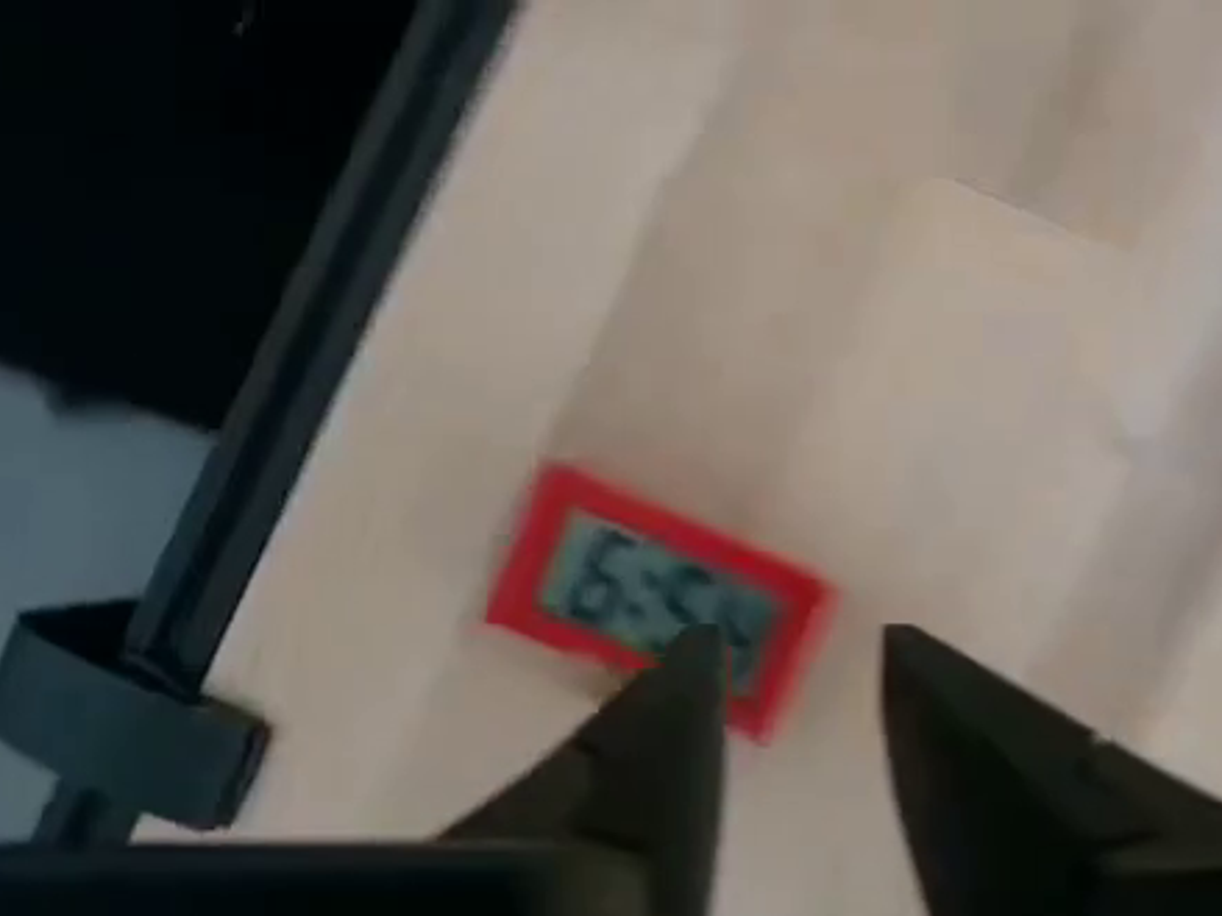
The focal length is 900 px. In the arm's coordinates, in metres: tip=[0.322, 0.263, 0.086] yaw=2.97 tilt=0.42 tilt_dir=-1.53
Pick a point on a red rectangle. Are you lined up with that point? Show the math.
Red rectangle: at (655, 605)
Going straight down, the gripper lands at: (800, 618)
Offset right in the image ≈ -0.028 m
Offset up in the image ≈ 0.002 m
Image right, in the arm's axes = (cos(yaw), sin(yaw)) = (cos(2.97), sin(2.97)) = (-0.985, 0.171)
Image up, in the arm's axes = (-sin(yaw), cos(yaw)) = (-0.171, -0.985)
Move = offset right · image right + offset up · image up = -0.028 · (-0.985, 0.171) + 0.002 · (-0.171, -0.985) = (0.027, -0.007) m
New position = tip + move = (0.322, 0.263) + (0.027, -0.007) = (0.349, 0.256) m
Distance to move = √(0.027² + (-0.007)²) = 0.028 m
Lined up (within 0.02 m)? 0.028 ≥ 0.02, so no
